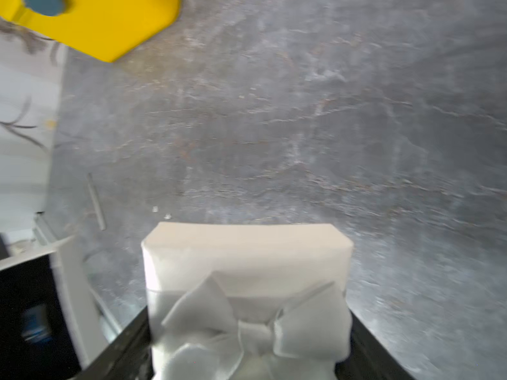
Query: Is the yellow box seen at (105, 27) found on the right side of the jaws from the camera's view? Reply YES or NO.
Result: NO
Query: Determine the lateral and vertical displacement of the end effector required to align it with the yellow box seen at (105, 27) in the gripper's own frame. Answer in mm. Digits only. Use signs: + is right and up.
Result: [-193, 139]
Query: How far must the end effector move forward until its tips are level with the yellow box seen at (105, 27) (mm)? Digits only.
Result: 304
